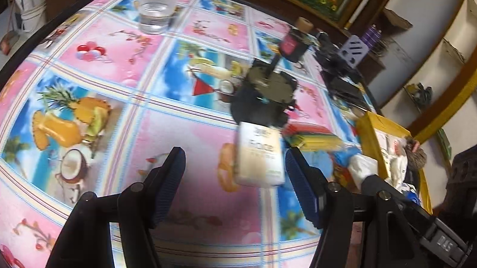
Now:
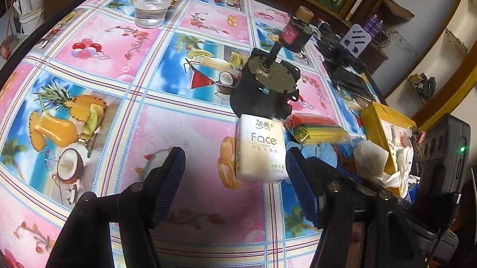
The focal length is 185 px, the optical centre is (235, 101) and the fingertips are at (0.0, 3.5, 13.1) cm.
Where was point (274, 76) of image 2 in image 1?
[272, 86]
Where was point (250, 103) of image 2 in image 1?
[249, 111]
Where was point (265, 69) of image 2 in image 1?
[265, 79]
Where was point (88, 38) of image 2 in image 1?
[92, 41]
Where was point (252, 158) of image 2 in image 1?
[250, 163]
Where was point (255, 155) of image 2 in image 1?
[253, 160]
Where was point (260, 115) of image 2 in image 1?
[258, 123]
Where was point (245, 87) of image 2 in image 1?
[245, 96]
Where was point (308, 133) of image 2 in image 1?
[304, 140]
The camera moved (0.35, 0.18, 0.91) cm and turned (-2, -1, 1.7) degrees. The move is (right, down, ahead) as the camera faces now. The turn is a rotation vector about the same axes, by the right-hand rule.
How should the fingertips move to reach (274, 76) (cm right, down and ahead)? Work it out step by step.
Same point in image 1: (272, 86)
Lens distortion: small
Corrected for the turn = (272, 86) rotated by (2, 1, -1.7) degrees = (275, 78)
Disparity in y = 78 - 76 = 2 px, too small to triangulate
Depth: about 18.5 cm
Right of the camera = (x - centre x) * depth / focal length = (274 - 235) * 18.5 / 185 = 3.9 cm
Down from the camera = (y - centre y) * depth / focal length = (76 - 101) * 18.5 / 185 = -2.5 cm
Offset = (right, down, depth) - fingertips = (3.9, -2.5, 18.5) - (0.0, 3.5, 13.1) = (3.9, -6.0, 5.4) cm
Would closing now pinch that exact spot? no
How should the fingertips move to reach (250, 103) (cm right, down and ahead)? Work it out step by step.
Same point in image 1: (249, 111)
Lens distortion: small
Corrected for the turn = (249, 111) rotated by (2, 1, -1.7) degrees = (252, 104)
Disparity in x = 252 - 250 = 2 px, too small to triangulate
Depth: about 18.9 cm
Right of the camera = (x - centre x) * depth / focal length = (250 - 235) * 18.9 / 185 = 1.5 cm
Down from the camera = (y - centre y) * depth / focal length = (103 - 101) * 18.9 / 185 = 0.2 cm
Offset = (right, down, depth) - fingertips = (1.5, 0.2, 18.9) - (0.0, 3.5, 13.1) = (1.5, -3.3, 5.8) cm
Would closing now pinch that exact spot? no
